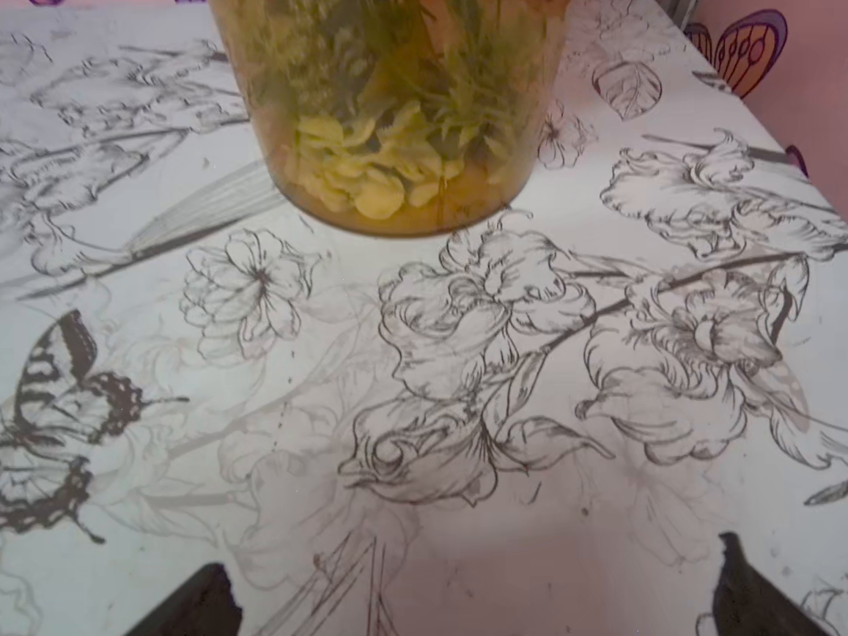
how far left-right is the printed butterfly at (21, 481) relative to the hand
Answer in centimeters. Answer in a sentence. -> The off-center distance of the printed butterfly at (21, 481) from the gripper centerline is 14.5 cm to the left.
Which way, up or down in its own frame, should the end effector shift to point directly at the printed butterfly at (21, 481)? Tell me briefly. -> Move the gripper down.
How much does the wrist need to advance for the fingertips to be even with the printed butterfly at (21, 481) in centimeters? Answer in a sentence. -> The forward distance from the fingertips along the approach axis to the printed butterfly at (21, 481) is 5.4 cm.
